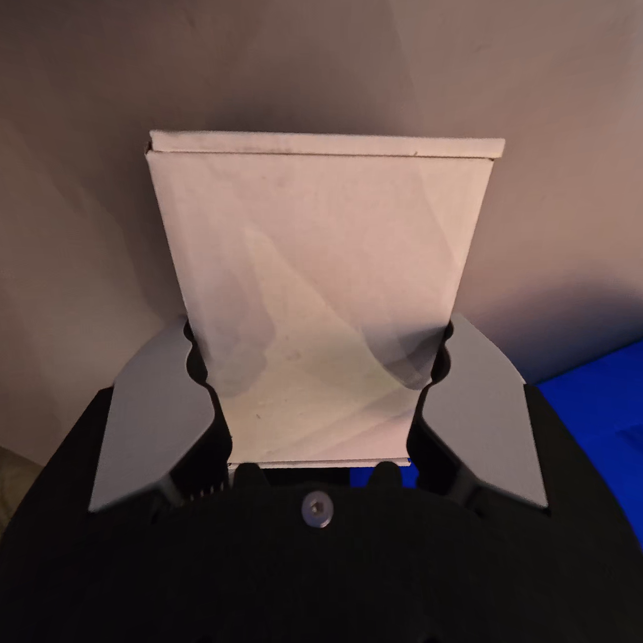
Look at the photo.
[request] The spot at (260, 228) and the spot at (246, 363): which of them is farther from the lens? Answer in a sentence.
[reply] The spot at (246, 363) is deeper.
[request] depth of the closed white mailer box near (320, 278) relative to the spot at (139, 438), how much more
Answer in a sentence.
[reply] Depth difference is 3.2 centimeters.
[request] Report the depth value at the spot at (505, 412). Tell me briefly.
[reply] About 7.3 centimeters.
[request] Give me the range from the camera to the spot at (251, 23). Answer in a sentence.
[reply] It's about 10.2 centimeters away.
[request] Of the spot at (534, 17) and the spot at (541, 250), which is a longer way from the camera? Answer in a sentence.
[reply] The more distant is the spot at (541, 250).
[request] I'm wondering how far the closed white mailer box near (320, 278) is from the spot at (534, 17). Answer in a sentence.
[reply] It comes to 13.2 centimeters.
